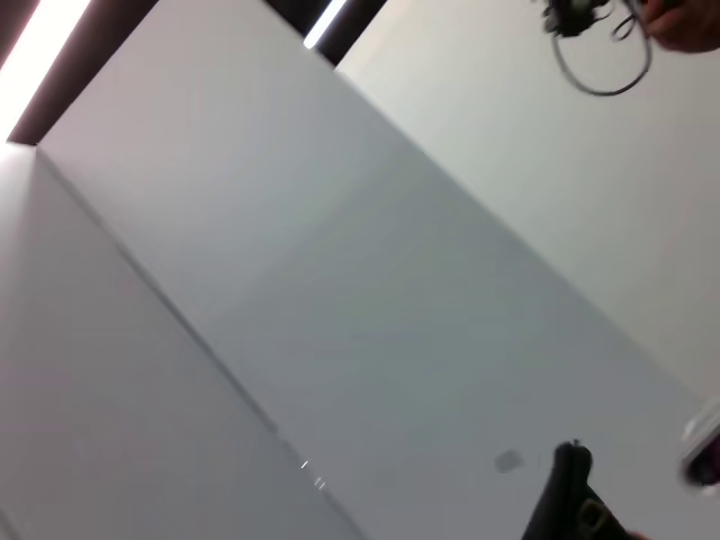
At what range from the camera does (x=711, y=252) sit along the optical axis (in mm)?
1259

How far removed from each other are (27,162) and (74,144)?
9.4cm

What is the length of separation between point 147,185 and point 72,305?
27.5 cm

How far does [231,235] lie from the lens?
1.056 m

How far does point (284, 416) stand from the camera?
0.958m

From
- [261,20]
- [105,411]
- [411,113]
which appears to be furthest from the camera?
[411,113]

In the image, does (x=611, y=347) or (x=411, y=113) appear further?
(x=411, y=113)

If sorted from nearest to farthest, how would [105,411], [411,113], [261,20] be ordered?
[105,411] → [261,20] → [411,113]

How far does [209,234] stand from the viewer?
3.491ft

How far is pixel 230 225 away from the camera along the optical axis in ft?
3.479

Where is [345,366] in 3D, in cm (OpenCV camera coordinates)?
(-0.9, 13.1, 96.3)

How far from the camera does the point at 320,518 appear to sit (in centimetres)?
86.7

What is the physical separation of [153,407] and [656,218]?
97.8cm

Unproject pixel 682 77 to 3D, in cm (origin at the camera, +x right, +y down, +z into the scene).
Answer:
(64.2, -38.3, 134.9)

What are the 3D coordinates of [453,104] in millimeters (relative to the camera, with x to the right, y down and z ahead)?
(225, -376, 1526)

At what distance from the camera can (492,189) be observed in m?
1.453

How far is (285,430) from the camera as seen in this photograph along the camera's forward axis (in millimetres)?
947

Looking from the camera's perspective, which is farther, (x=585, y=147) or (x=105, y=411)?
(x=585, y=147)

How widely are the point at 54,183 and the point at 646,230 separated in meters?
1.053

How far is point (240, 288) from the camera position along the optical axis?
1.029 meters

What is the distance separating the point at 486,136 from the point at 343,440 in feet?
2.660

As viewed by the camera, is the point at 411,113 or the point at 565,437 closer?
the point at 565,437

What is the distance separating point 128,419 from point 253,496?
178mm
